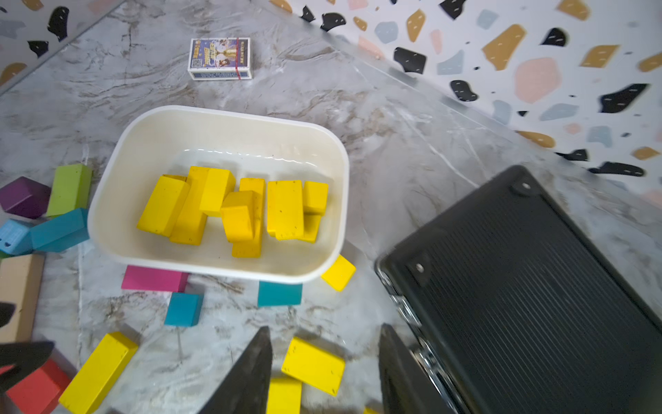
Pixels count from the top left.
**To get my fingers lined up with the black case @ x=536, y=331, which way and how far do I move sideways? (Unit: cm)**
right by 19.4

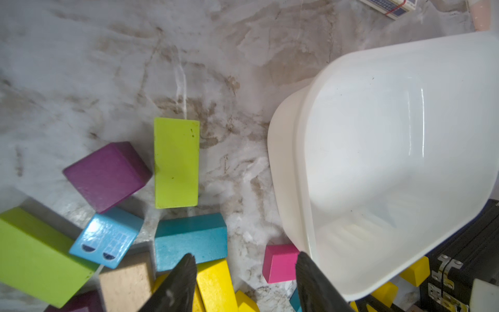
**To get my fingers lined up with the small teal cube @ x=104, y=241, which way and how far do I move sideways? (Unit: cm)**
left by 9.1

